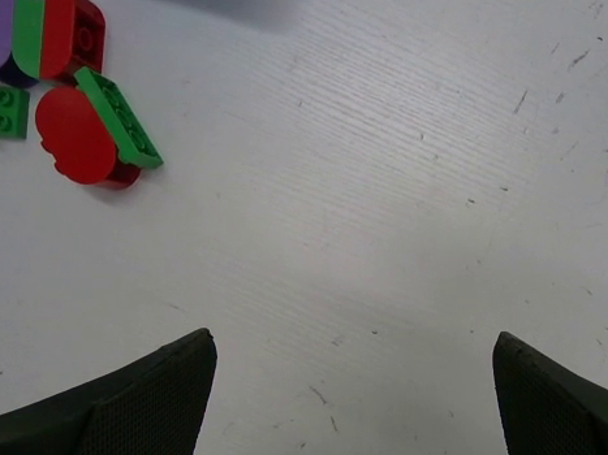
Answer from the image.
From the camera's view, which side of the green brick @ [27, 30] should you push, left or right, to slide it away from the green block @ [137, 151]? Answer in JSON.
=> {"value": "right"}
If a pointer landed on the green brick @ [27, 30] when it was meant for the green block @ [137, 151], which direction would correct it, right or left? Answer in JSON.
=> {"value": "right"}
